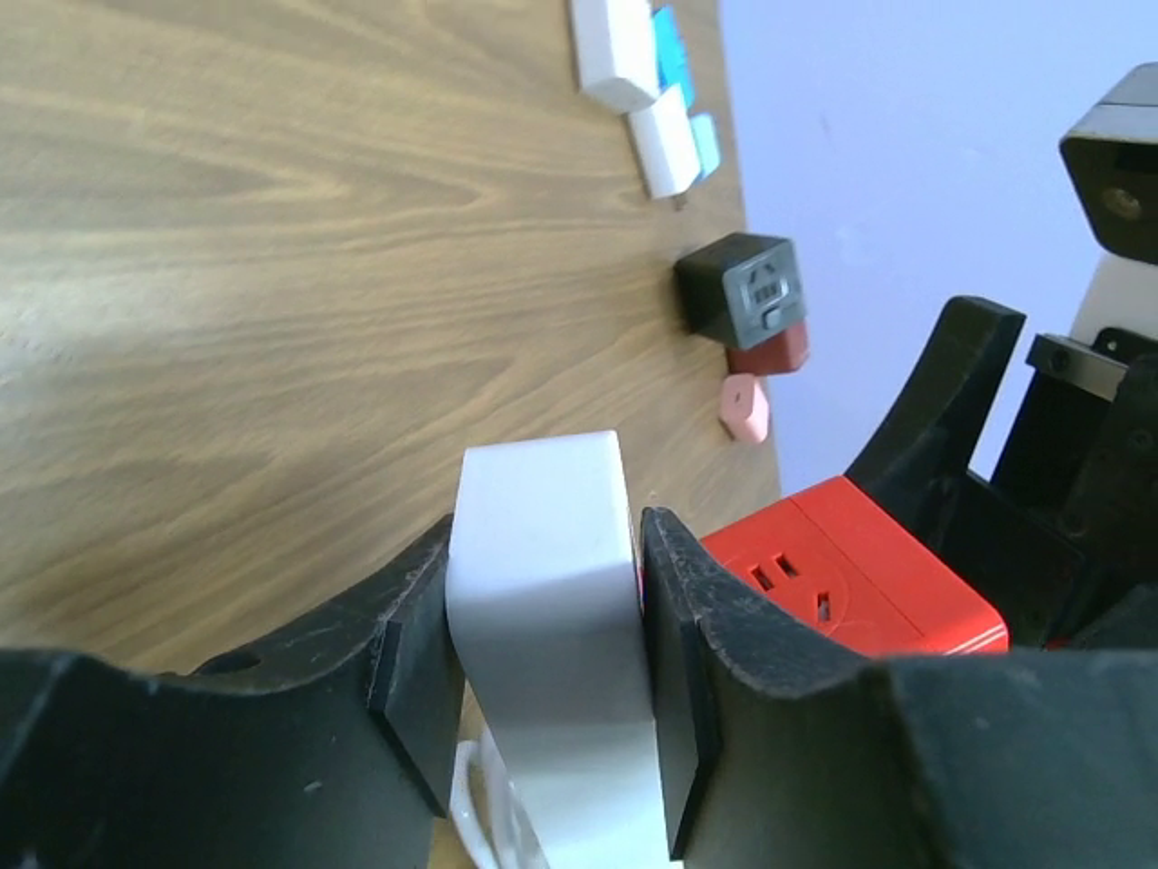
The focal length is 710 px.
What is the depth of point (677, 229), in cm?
50.7
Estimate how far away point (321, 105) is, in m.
0.231
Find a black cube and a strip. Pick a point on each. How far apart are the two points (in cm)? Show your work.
Black cube: pixel (742, 290), depth ≈ 45.6 cm
Strip: pixel (543, 598), depth ≈ 11.2 cm
Difference in the image plane ≈ 16.5 cm
Depth difference = 45.6 − 11.2 = 34.4 cm
Total distance = √(difference in the image plane² + depth difference²) = √(16.5² + 34.4²) = 38.2 cm
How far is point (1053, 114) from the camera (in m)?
0.566
